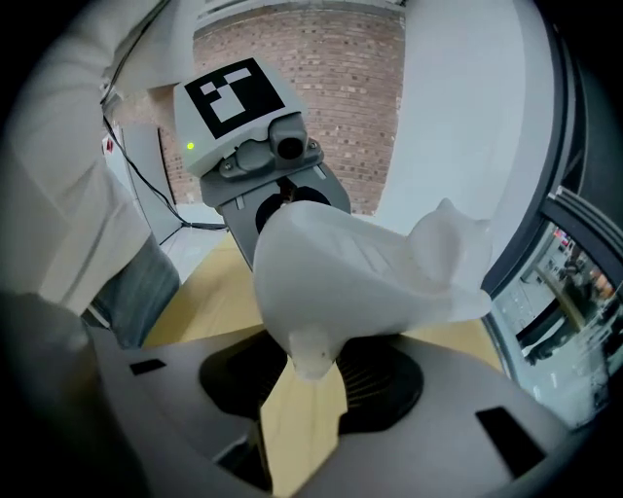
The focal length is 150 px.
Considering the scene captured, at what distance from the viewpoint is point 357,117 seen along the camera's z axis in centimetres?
101.1

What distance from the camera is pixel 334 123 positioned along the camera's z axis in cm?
107.1

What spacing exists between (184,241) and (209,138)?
2.369 m

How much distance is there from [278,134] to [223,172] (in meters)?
0.053

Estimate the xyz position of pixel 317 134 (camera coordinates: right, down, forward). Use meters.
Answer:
(0.066, -1.041, 1.153)

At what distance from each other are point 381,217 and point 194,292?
1598 millimetres

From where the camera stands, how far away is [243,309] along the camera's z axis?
0.695ft

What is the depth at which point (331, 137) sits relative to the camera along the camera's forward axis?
3.790 feet

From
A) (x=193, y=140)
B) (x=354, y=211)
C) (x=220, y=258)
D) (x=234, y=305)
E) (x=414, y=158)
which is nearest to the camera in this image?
(x=193, y=140)

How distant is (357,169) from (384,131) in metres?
0.437

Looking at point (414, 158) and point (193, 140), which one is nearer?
point (193, 140)

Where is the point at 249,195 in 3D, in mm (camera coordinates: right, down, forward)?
(-50, -43, 111)

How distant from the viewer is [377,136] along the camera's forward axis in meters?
1.083

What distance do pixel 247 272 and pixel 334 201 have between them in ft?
0.746

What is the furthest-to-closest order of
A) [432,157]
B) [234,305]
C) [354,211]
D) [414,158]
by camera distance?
[354,211]
[414,158]
[432,157]
[234,305]

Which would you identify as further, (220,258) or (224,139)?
(220,258)

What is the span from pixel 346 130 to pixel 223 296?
1.514 m

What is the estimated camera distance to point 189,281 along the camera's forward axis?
244 millimetres

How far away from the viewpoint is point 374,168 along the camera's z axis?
126.7 centimetres

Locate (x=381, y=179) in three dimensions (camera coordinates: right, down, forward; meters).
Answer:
(0.705, -0.688, 1.313)

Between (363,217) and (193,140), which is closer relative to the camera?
(193,140)

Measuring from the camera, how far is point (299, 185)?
0.119 m

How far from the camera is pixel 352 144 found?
116.5 cm
